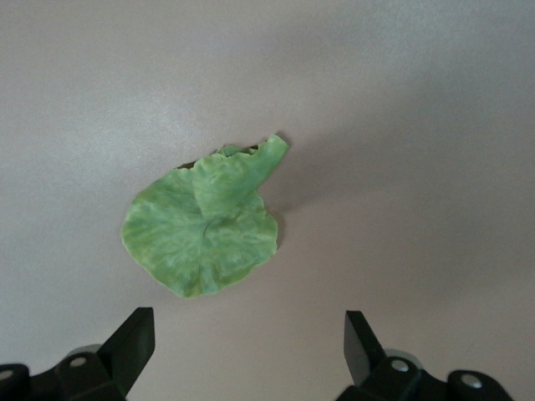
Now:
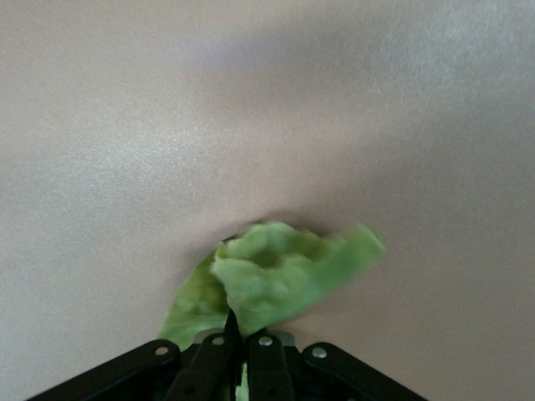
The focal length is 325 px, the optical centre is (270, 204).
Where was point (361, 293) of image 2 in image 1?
[292, 188]
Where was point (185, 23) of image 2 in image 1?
[164, 20]
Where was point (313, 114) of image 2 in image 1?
[248, 72]
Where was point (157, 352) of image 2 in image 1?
on the gripper
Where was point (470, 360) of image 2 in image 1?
[369, 230]
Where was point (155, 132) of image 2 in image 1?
[151, 91]
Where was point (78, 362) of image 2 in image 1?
[113, 253]
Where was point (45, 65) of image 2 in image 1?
[78, 52]
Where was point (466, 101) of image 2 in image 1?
[342, 57]
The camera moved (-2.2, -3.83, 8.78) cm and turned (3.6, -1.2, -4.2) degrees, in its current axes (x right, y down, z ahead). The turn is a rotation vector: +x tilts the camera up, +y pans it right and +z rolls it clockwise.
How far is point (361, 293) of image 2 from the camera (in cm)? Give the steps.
In image 1: (292, 188)
Lens distortion: small
Without the rotation = (292, 188) rotated by (-3.6, 1.2, 4.2) degrees = (299, 210)
Parallax in y = 210 − 293 = -83 px
Pixels from centre = 210 − 204 = 6 px
Depth = (focal length × move down − pixels from centre × move ahead) ÷ parallax = (325 × (-3.83) − 6 × 8.78) ÷ (-83) = (-1244.75 − 52.68) ÷ (-83) = -1297.43 ÷ (-83) = 15.6 cm
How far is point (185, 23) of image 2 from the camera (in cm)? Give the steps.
In image 1: (164, 20)
Lens distortion: small
Without the rotation = (164, 20) rotated by (-3.6, 1.2, 4.2) degrees = (187, 40)
Parallax in y = 40 − 23 = 17 px
Pixels from centre = 40 − 204 = -164 px
Depth = (focal length × move down − pixels from centre × move ahead) ÷ parallax = (325 × (-3.83) − (-164) × 8.78) ÷ 17 = (-1244.75 − (-1439.92)) ÷ 17 = 195.17 ÷ 17 = 11.5 cm
